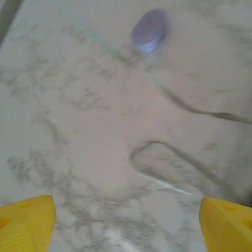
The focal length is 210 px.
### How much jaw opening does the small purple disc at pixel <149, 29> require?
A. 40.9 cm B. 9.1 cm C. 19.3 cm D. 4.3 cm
D. 4.3 cm

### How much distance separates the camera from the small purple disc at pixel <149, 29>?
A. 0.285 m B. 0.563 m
A. 0.285 m

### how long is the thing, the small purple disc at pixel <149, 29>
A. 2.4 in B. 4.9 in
A. 2.4 in

